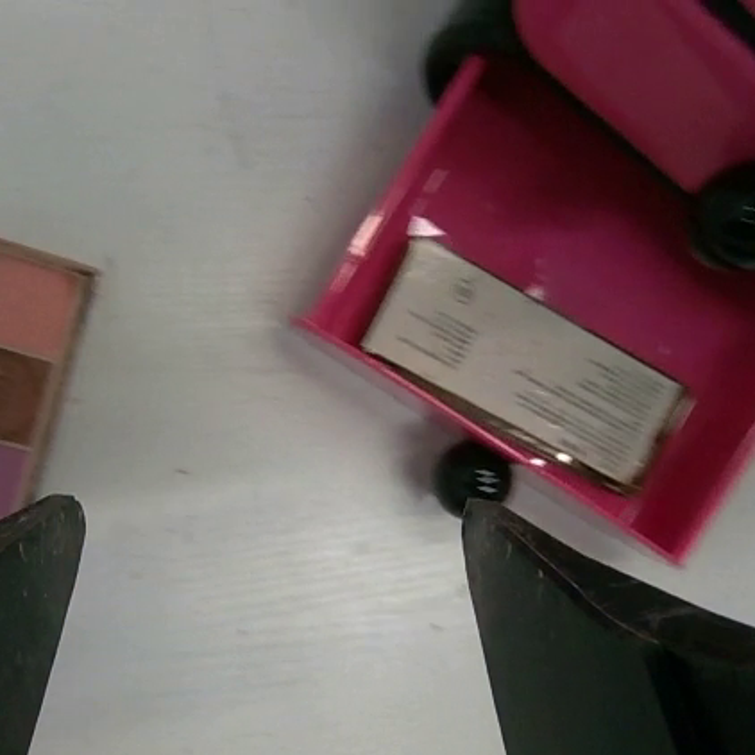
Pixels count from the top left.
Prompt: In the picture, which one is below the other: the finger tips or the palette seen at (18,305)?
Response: the finger tips

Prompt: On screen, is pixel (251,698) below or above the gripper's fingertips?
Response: below

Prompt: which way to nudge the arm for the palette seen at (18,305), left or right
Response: left

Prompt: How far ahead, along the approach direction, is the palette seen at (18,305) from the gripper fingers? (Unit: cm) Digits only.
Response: 11.1

